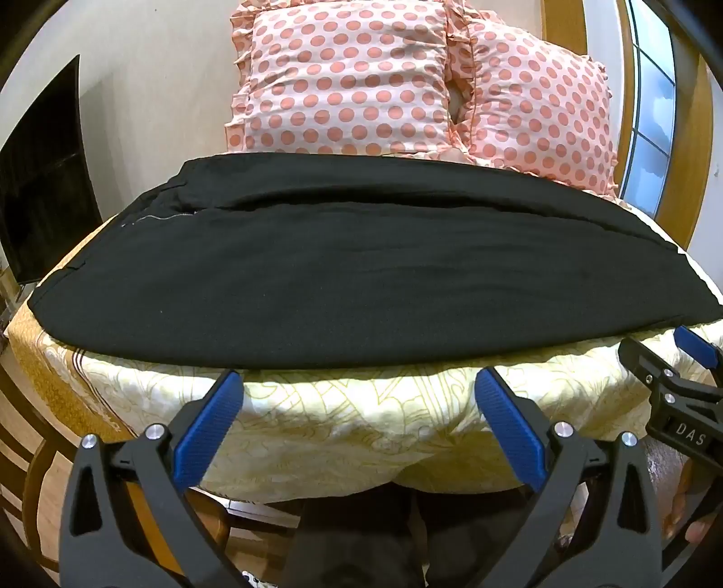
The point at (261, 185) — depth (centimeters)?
About 28.2 cm from the camera.
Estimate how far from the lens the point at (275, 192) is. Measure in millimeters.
Roughly 260 mm.
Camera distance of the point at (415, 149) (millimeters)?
452 mm, roughly.
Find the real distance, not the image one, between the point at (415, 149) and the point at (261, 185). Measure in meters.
About 0.308 m apart.
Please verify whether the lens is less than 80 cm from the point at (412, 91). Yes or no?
Yes.
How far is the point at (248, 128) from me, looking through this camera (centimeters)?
Close to 44.2 cm.
